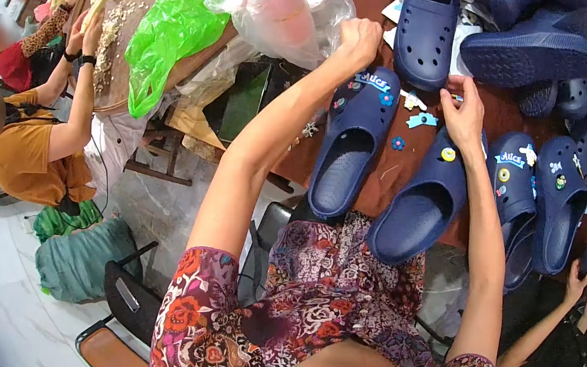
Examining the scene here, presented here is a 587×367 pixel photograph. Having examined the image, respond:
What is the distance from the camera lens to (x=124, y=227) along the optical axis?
56.73 inches

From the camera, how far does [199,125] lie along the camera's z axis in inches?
19.75

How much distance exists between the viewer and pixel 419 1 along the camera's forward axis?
0.301 metres

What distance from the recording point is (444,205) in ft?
1.263

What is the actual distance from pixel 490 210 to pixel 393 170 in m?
0.197

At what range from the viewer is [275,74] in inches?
17.15

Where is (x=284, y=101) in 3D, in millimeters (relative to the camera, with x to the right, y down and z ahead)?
(-13, -105, 307)

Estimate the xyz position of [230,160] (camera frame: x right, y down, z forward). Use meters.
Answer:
(-0.074, -0.026, 0.282)

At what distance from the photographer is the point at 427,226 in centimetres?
39.0

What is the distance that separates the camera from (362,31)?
0.325m

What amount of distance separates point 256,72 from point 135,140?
56.1 cm

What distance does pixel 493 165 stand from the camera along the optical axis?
13.59 inches

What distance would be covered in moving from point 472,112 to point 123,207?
1.941m

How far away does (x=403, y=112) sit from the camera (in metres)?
0.417

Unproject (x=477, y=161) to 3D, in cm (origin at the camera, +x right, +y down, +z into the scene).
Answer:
(27.2, -2.6, 29.0)

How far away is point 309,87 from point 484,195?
305 mm

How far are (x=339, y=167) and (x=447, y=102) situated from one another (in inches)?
8.58
